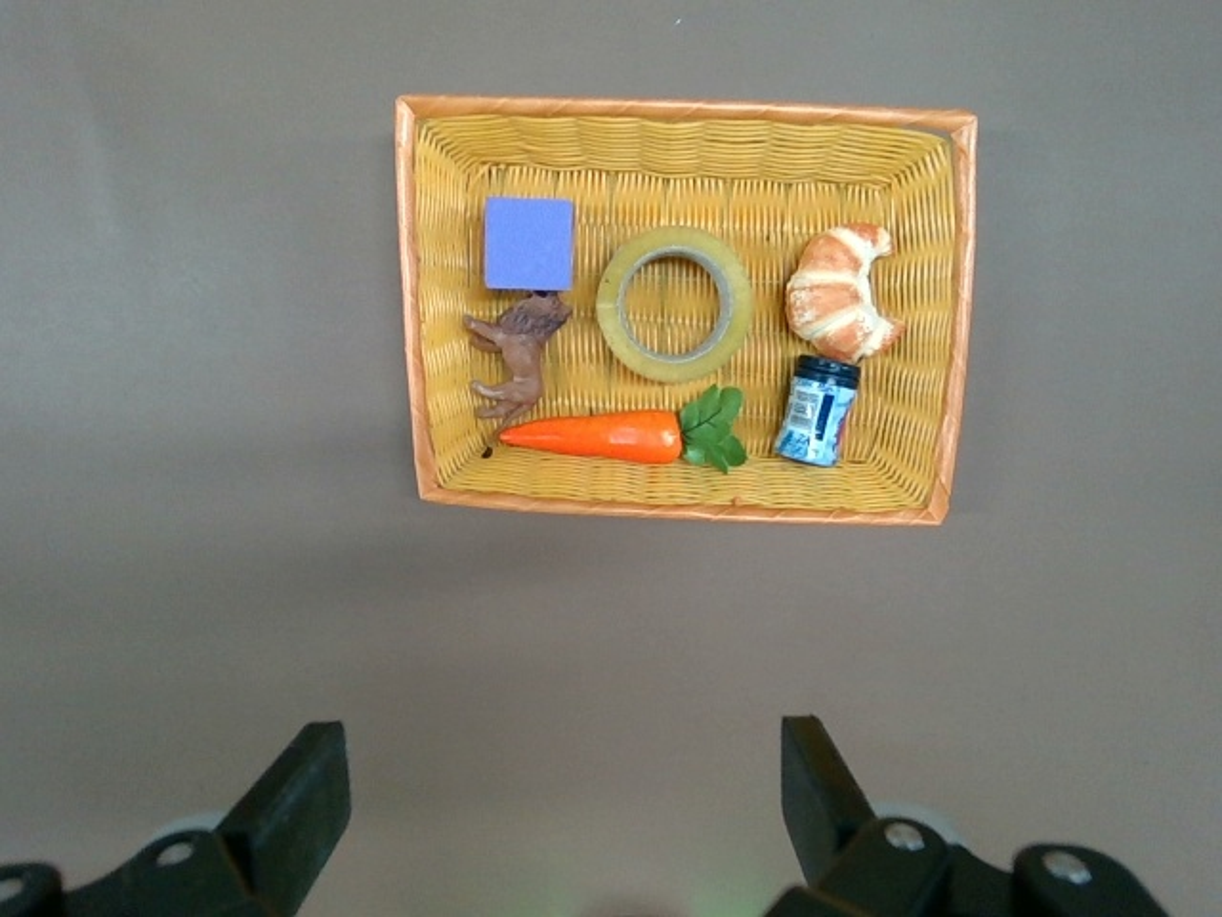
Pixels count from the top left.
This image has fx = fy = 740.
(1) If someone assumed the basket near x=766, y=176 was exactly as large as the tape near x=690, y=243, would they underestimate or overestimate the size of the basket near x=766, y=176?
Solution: underestimate
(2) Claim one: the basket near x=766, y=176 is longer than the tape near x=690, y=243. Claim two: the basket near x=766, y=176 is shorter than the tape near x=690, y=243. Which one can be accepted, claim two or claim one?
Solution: claim one
